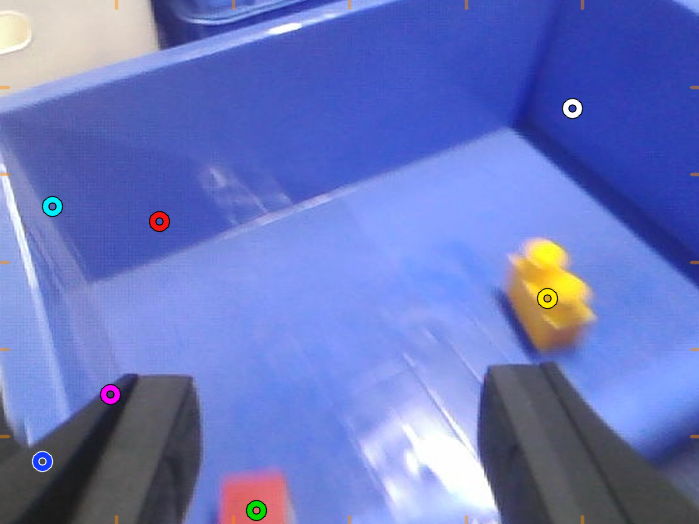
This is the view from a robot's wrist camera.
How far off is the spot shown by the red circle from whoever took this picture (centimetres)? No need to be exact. 49 centimetres
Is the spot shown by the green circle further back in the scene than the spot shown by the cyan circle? no
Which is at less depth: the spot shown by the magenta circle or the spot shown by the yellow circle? the spot shown by the magenta circle
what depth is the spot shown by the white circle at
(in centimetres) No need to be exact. 55 centimetres
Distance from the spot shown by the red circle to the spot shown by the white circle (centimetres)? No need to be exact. 35 centimetres
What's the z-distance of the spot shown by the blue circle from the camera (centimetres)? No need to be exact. 8 centimetres
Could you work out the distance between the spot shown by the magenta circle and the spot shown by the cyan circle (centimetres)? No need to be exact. 37 centimetres
